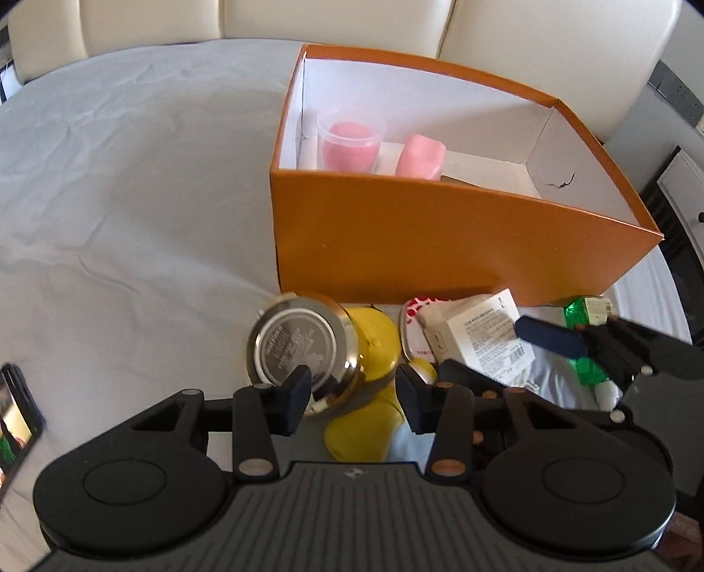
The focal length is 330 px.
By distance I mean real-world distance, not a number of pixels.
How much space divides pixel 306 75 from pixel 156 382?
11.42 inches

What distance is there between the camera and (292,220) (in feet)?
0.518

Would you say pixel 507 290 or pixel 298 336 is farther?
pixel 507 290

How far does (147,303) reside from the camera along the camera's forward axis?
206mm

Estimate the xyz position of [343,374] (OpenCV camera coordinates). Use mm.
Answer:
(-5, 40, 166)

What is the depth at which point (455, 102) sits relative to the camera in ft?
0.958

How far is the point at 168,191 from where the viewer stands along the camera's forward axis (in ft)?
0.868

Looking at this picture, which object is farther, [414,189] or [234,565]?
[414,189]

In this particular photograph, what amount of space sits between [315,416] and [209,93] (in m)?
0.446

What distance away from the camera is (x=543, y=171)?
323 millimetres

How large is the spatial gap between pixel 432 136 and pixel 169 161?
0.290m

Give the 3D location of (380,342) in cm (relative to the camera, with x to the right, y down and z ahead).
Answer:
(1.7, 2.9, 20.2)

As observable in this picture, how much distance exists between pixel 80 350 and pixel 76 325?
2.3 cm

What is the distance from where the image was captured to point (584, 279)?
215 mm

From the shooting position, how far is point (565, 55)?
403 millimetres

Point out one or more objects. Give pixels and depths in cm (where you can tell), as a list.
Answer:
- orange box [396, 232]: 16.7 cm
- silver lid [298, 347]: 17.5 cm
- white labelled carton [484, 335]: 19.1 cm
- phone [15, 422]
- pink block [421, 155]: 26.7 cm
- green packet [587, 307]: 22.9 cm

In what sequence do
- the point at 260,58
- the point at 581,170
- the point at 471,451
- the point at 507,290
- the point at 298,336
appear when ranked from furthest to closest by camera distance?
the point at 260,58 → the point at 581,170 → the point at 507,290 → the point at 298,336 → the point at 471,451

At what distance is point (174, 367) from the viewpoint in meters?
0.187
